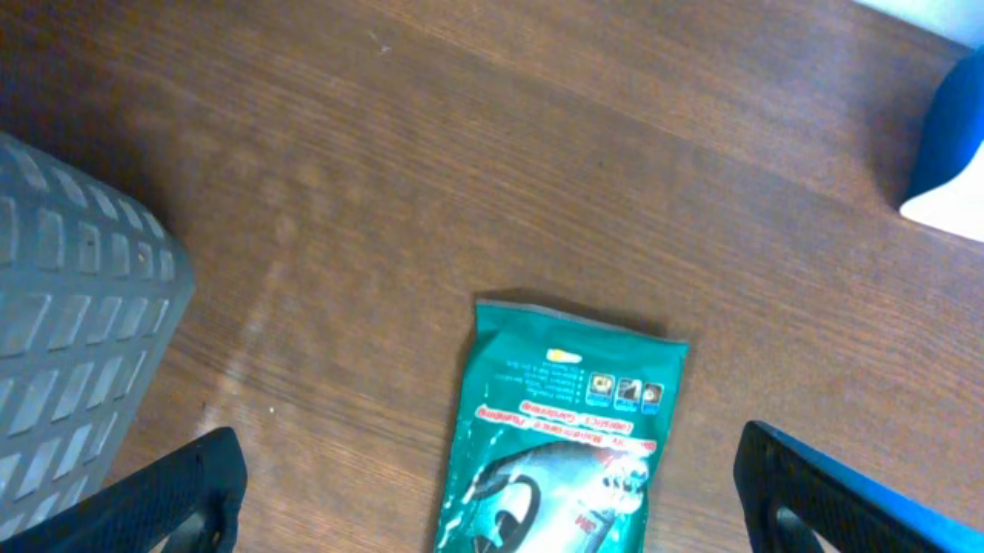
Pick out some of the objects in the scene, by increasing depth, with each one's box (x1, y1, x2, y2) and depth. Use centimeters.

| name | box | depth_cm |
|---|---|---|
| gray plastic basket | [0, 134, 194, 541] | 21.7 |
| green plastic packet | [435, 301, 687, 553] | 31.2 |

